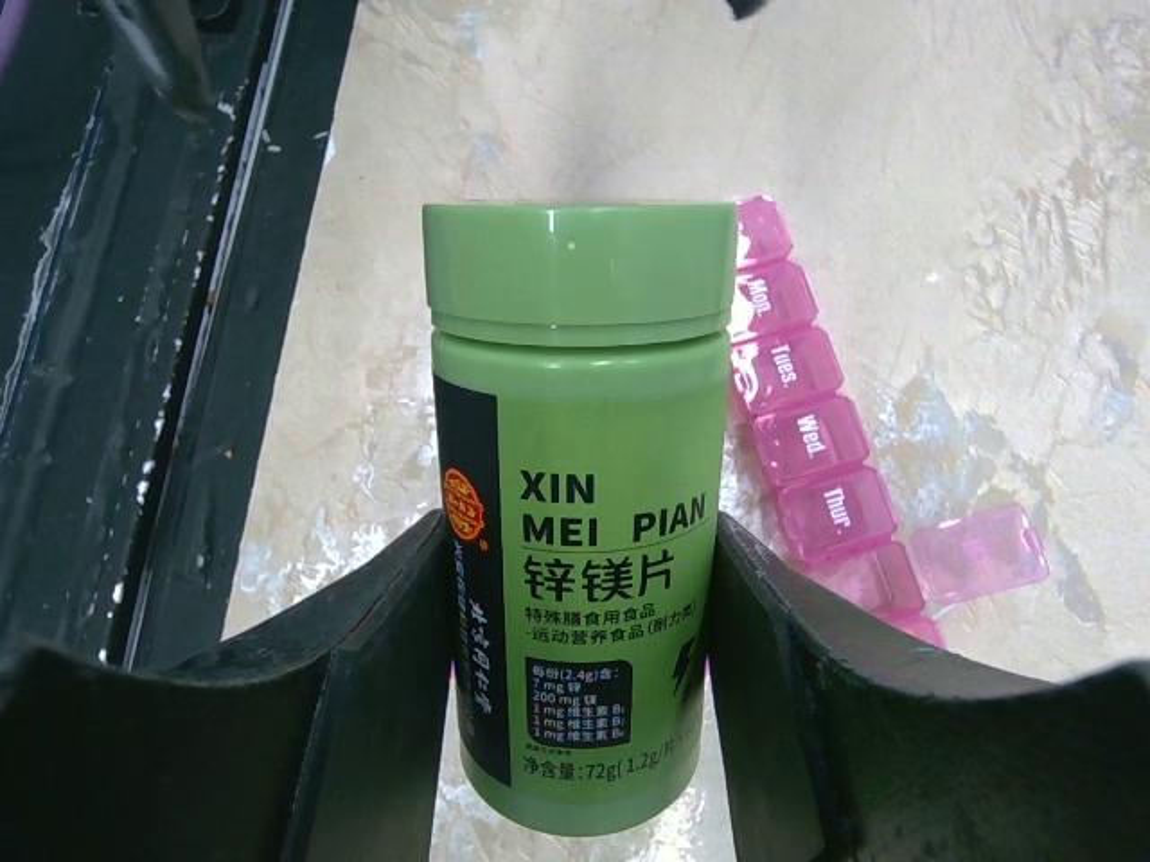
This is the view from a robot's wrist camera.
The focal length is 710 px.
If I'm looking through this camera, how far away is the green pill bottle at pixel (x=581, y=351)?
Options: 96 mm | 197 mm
96 mm
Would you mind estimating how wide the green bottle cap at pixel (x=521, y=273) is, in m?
0.018 m
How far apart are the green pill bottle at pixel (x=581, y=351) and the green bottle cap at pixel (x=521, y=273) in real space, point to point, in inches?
0.5 in
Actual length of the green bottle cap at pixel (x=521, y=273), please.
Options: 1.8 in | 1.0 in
1.8 in
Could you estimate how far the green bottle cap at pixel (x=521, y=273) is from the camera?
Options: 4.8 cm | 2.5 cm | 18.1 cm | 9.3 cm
9.3 cm
